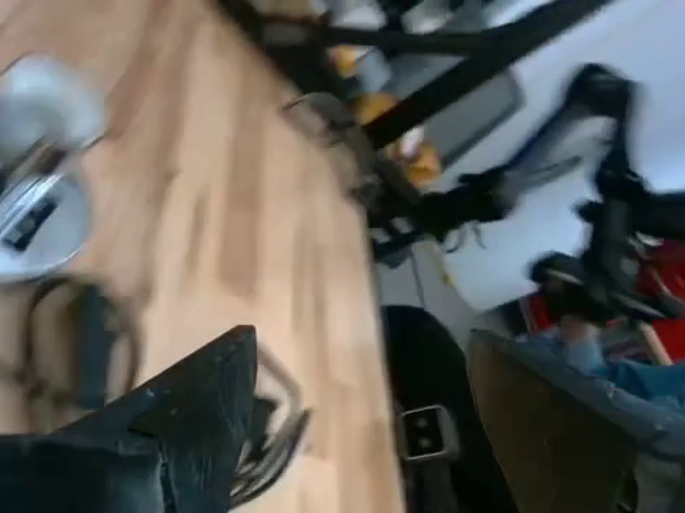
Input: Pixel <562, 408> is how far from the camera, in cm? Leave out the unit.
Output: 7.0
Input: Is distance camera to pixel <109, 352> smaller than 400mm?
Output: Yes
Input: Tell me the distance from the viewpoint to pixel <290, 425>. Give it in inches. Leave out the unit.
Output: 11.0
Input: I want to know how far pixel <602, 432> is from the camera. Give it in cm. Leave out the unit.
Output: 6.2
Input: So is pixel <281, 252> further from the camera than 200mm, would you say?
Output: Yes
